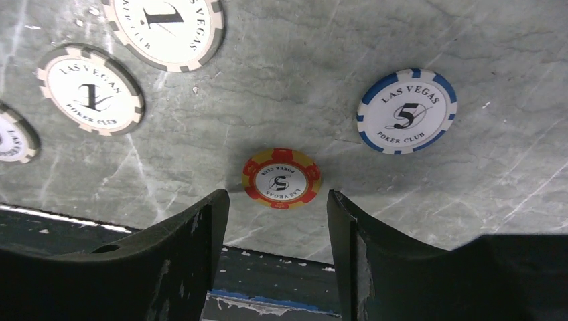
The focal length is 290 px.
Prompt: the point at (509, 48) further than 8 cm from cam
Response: yes

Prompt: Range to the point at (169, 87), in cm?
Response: 11.9

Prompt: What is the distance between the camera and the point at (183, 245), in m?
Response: 0.088

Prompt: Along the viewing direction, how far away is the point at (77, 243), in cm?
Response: 19.5

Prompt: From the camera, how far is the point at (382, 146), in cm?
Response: 13.0

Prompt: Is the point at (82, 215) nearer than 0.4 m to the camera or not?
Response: yes

